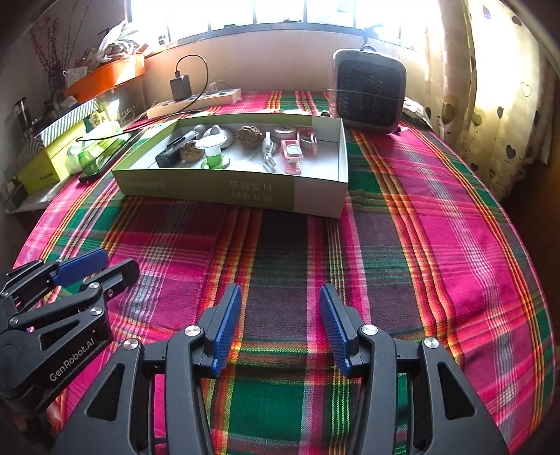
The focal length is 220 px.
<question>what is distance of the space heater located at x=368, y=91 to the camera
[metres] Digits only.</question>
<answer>0.240</answer>
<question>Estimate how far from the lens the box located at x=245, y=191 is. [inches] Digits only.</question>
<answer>6.5</answer>
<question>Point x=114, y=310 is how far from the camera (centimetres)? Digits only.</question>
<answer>11.7</answer>
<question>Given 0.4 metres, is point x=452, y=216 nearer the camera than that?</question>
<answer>Yes.</answer>
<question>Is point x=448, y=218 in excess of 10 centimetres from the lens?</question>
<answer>Yes.</answer>
